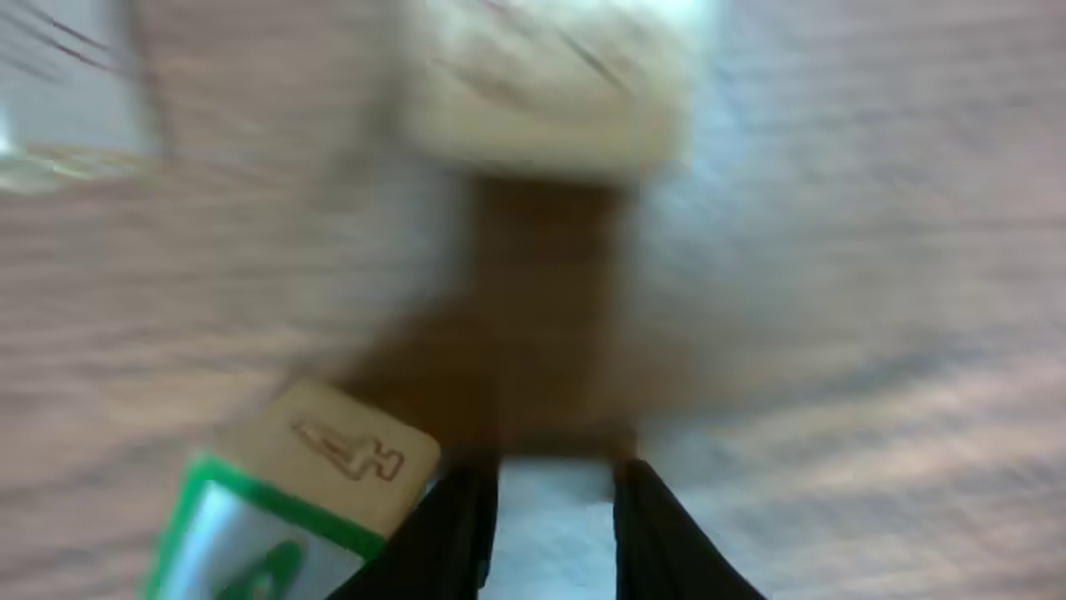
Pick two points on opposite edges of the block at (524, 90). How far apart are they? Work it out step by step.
Physical size ≈ 4.6 cm
Opposite edges: (410, 90), (695, 90)
Size in the image = 695 - 410 = 285 px
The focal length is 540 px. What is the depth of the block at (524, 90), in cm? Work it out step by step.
Depth = focal length × physical size / size in the image = 540 × 4.6 / 285 = 8.7 cm
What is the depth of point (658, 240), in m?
0.090
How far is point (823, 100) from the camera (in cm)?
8.5
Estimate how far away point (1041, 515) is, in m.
0.096
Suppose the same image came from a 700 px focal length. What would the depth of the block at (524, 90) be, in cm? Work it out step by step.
Depth = focal length × physical size / size in the image = 700 × 4.6 / 285 = 11.3 cm
